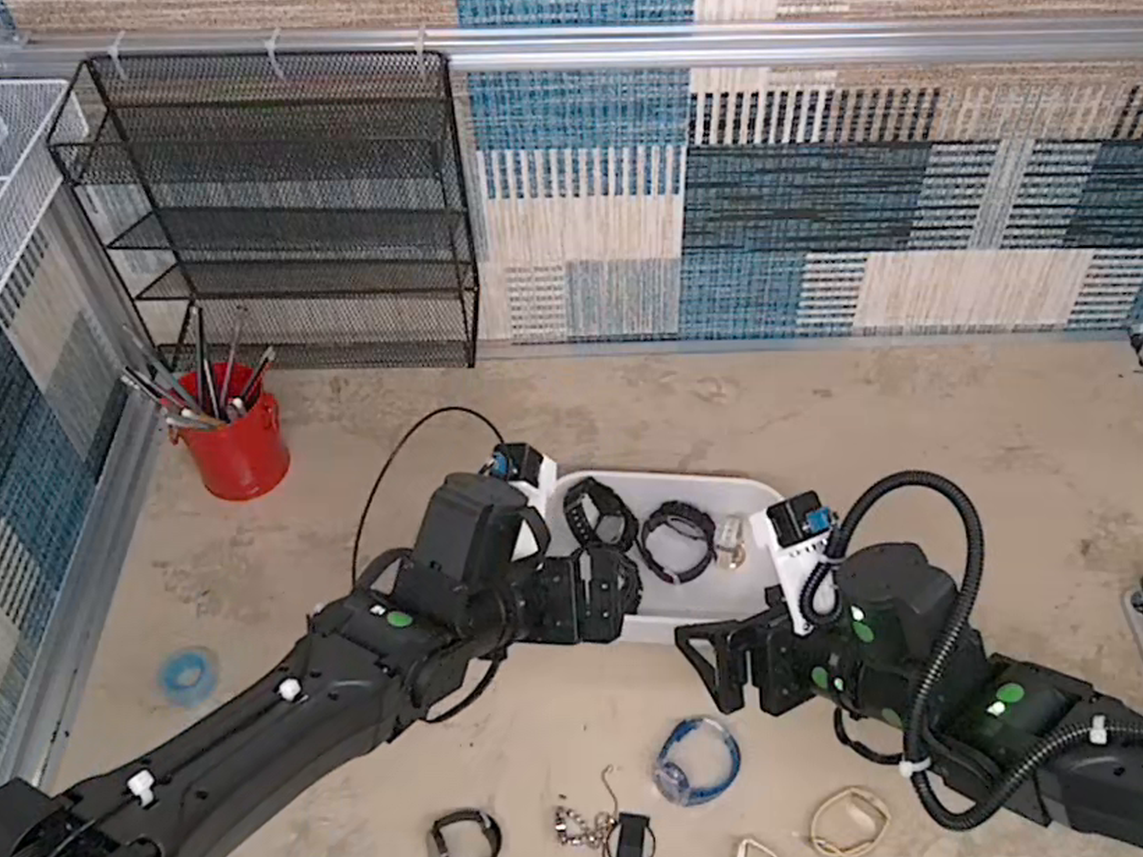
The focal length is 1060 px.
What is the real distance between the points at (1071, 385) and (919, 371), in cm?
17.2
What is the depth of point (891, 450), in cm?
114.0
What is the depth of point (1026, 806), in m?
0.597
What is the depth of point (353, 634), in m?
0.622
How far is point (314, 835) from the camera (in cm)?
88.4
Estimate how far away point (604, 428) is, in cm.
115.9
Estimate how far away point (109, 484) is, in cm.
118.4
